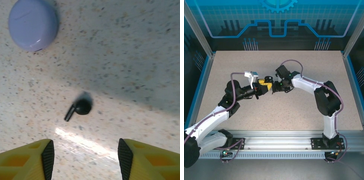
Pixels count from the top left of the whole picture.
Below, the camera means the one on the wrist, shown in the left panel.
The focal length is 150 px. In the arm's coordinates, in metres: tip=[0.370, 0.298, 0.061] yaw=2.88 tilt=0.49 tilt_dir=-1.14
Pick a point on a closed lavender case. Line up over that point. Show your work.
Closed lavender case: pixel (33, 24)
Where the gripper would land: (102, 123)
Error right in the picture ≈ -0.058 m
Error up in the picture ≈ 0.090 m
Picture right, in the arm's axes = (cos(yaw), sin(yaw)) = (cos(2.88), sin(2.88)) = (-0.966, 0.259)
Picture up, in the arm's axes = (-sin(yaw), cos(yaw)) = (-0.259, -0.966)
Move = error right * picture right + error up * picture up = -0.058 * (-0.966, 0.259) + 0.090 * (-0.259, -0.966) = (0.033, -0.102) m
New position = tip + move = (0.370, 0.298) + (0.033, -0.102) = (0.403, 0.196) m
Distance to move = sqrt(0.033^2 + (-0.102)^2) = 0.107 m
Already lined up (within 0.02 m)? 0.107 >= 0.02, so no
